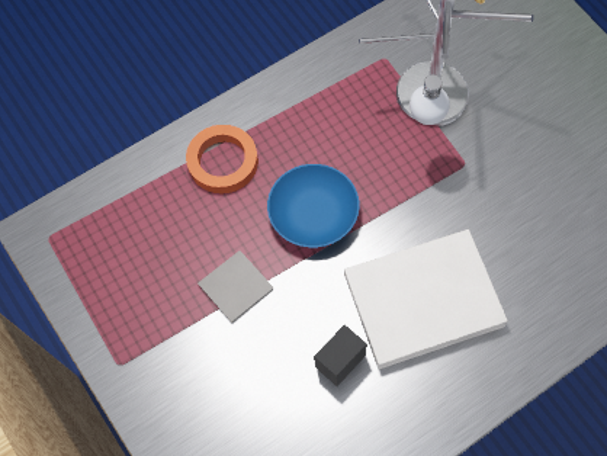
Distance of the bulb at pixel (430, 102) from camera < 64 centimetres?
No.
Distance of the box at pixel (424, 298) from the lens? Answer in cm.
I'd estimate 130 centimetres.
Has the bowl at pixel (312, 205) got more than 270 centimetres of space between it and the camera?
No.
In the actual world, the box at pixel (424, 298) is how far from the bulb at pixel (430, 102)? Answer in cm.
They're about 29 centimetres apart.
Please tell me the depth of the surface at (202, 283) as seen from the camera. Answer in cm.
Close to 134 centimetres.
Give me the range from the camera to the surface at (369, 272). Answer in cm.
132 centimetres from the camera.
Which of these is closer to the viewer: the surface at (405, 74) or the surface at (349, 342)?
Going with the surface at (349, 342).
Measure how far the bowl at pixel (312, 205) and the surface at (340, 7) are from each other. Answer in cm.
The distance is about 128 centimetres.
